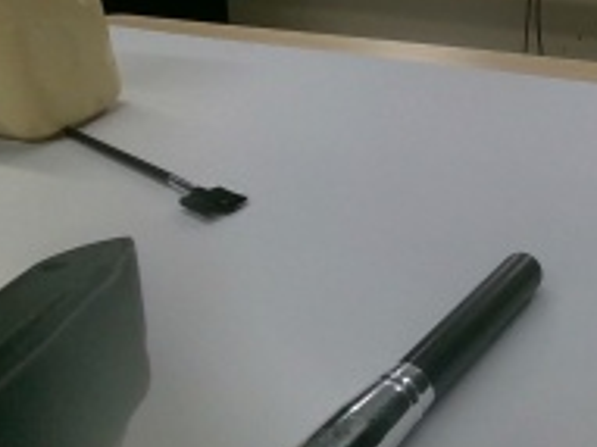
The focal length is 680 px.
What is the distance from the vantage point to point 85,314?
0.08 meters

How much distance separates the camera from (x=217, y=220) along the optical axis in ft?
1.10

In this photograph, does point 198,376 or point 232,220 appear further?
point 232,220

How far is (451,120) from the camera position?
40.0cm

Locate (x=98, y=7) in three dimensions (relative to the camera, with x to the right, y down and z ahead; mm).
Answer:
(-119, -132, 437)

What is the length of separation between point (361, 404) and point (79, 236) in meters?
0.19

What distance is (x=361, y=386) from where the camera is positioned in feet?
0.75

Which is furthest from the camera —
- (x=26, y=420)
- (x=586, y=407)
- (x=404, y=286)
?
(x=404, y=286)

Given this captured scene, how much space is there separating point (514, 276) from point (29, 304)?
0.20m

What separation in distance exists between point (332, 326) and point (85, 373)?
0.18 m

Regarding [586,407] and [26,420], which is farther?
[586,407]

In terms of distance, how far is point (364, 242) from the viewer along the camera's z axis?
0.30 metres

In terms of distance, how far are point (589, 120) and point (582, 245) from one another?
0.13m

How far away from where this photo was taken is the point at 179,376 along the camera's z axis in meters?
0.25

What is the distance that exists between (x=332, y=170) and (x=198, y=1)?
124.4 cm

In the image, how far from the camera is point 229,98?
46.8 centimetres

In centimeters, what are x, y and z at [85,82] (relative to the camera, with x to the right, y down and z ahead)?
(-12.8, -8.7, 44.4)

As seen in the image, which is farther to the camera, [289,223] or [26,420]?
[289,223]

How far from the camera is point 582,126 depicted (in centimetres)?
37.1

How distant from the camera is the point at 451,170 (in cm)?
34.7

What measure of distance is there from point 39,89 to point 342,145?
0.589 ft

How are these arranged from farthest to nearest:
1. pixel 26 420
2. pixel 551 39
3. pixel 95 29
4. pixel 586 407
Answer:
1. pixel 551 39
2. pixel 95 29
3. pixel 586 407
4. pixel 26 420

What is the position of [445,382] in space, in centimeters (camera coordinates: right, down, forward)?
(4.7, 5.1, 21.4)
